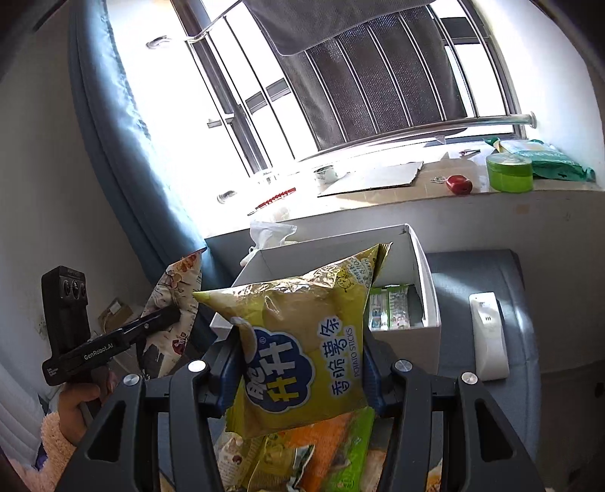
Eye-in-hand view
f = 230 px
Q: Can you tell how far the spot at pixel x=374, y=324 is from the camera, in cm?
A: About 32.2 cm from the camera.
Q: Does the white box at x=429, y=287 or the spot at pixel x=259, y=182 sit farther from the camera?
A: Farther: the spot at pixel x=259, y=182
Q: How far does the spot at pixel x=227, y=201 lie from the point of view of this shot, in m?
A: Somewhere near 0.916 m.
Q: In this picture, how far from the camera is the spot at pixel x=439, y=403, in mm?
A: That's 57 mm.
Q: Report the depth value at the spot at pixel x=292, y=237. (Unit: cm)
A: It's about 58.0 cm away.
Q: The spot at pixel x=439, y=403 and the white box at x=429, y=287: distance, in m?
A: Close to 0.171 m.
